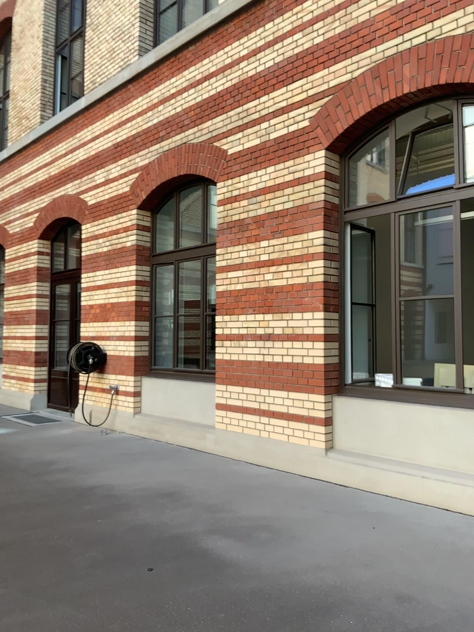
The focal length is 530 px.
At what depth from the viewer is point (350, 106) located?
193 inches

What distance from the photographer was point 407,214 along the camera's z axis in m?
4.73

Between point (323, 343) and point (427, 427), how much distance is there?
116cm

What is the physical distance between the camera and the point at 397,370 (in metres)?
4.77

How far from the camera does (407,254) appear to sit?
4727 mm

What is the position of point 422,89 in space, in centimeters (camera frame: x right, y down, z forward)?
(151, -185, 437)

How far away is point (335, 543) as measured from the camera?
136 inches

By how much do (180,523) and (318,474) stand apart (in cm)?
155

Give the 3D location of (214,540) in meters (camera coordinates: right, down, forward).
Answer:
(-0.15, 1.50, 3.52)

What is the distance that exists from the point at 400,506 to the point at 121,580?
2.22 metres

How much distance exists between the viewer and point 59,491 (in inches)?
179

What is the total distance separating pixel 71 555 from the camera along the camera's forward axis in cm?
332

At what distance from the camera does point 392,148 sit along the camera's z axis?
4969mm

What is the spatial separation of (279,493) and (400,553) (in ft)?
4.51

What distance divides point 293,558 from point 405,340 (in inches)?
89.8

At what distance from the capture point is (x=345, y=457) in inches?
191

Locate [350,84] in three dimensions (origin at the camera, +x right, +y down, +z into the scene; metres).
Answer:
(1.05, -2.16, 4.98)
